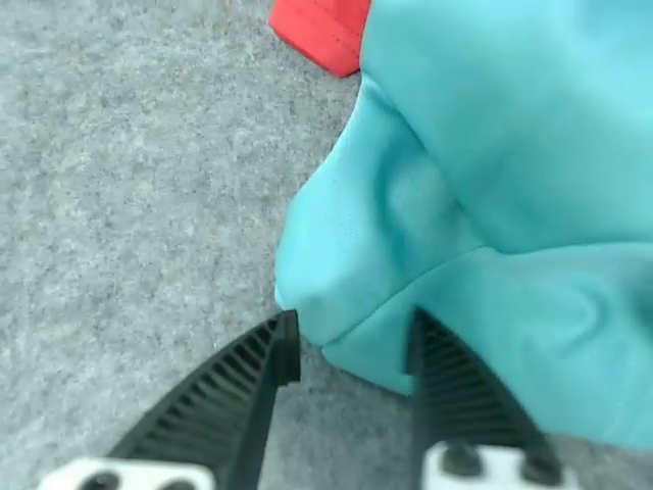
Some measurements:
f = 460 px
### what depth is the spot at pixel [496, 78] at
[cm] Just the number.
11

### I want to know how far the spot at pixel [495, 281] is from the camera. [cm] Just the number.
13

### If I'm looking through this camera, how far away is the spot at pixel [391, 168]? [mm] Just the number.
151

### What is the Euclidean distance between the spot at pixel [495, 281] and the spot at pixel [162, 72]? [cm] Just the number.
15

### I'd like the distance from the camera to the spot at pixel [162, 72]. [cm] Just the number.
19

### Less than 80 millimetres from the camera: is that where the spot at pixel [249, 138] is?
No.

